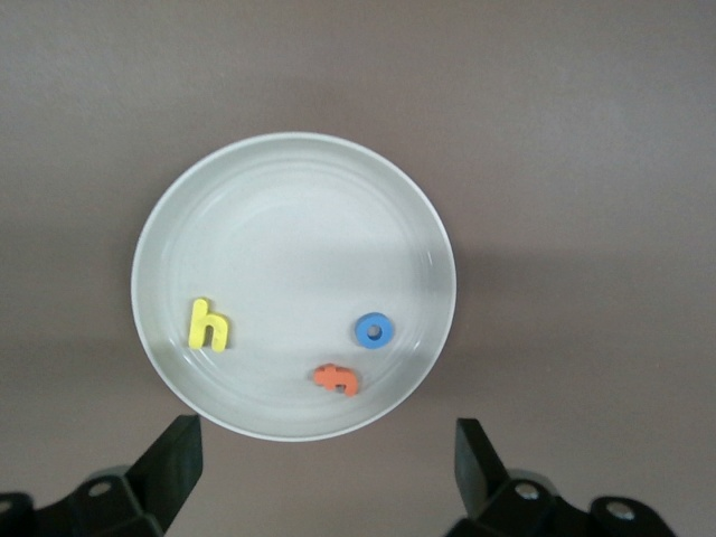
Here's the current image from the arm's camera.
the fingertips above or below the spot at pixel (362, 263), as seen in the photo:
below
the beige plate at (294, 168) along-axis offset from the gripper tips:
11 centimeters
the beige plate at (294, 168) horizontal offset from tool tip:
left: 3 centimeters
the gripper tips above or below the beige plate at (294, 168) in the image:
below
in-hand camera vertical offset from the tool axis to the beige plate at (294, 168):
up: 11 centimeters
